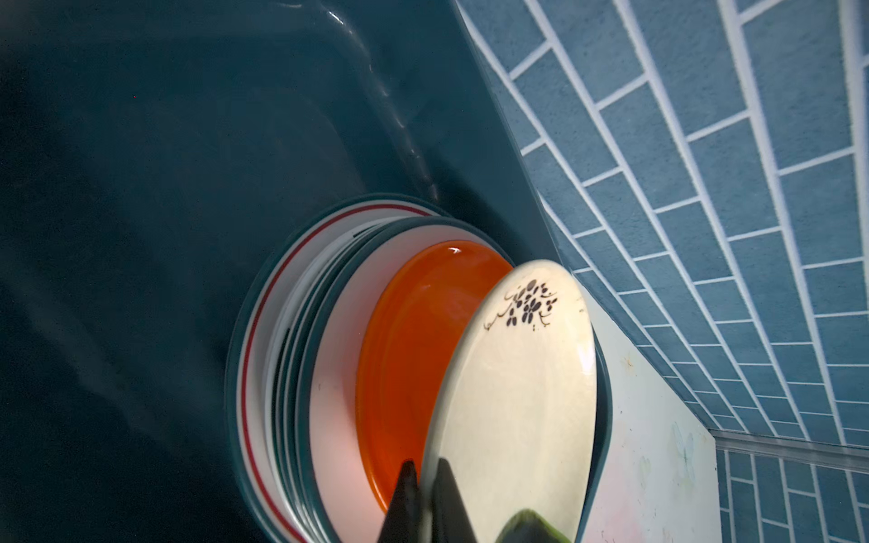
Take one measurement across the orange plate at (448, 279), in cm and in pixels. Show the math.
Physical size ≈ 11.8 cm
Opposite edges: (363, 462), (465, 241)
Apparent size = √((465 - 363)² + (462 - 241)²) = 243 px
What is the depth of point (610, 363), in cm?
40.6
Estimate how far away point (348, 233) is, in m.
0.157
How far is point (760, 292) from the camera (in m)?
0.340
